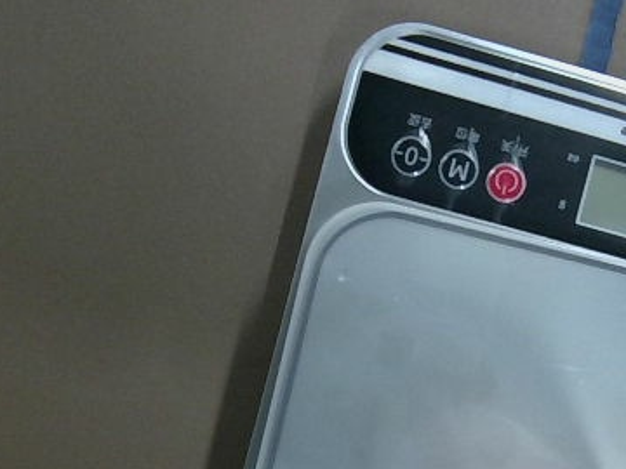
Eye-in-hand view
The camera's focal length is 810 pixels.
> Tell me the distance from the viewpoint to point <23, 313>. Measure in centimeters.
about 25.8 centimeters
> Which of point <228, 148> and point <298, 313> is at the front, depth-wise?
point <298, 313>
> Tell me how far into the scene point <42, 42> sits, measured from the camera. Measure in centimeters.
about 26.3 centimeters
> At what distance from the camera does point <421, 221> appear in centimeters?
about 22.3 centimeters
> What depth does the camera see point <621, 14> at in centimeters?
about 26.0 centimeters
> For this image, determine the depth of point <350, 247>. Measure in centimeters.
about 22.3 centimeters
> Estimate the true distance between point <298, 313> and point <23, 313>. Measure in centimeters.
about 9.1 centimeters
